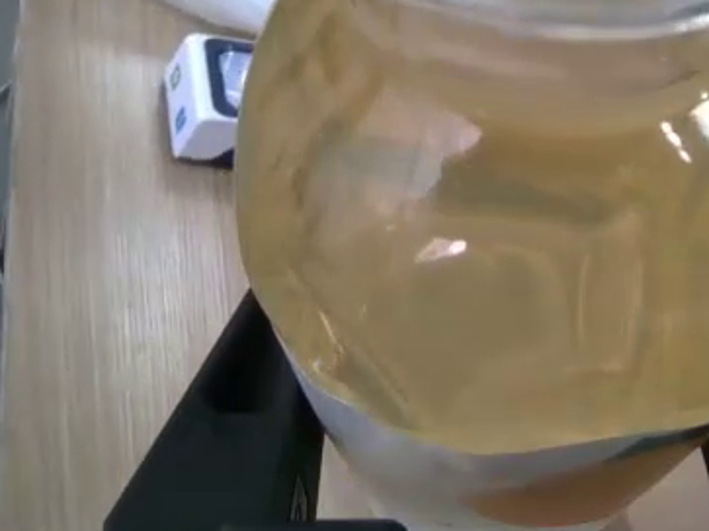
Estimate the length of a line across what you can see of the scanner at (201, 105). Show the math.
Real size ~ 10.6 cm
Endpoints: (192, 161), (213, 36)
Apparent size = sqrt((213 - 192)**2 + (161 - 36)**2) = 127 px
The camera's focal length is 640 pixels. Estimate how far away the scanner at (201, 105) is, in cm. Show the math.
Distance = focal length * real size / apparent size = 640 * 10.6 / 127 = 53.4 cm
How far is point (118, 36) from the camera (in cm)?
54.0
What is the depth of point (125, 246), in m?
0.444
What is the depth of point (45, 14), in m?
0.508
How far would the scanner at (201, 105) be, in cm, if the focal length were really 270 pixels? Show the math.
Distance = focal length * real size / apparent size = 270 * 10.6 / 127 = 22.5 cm
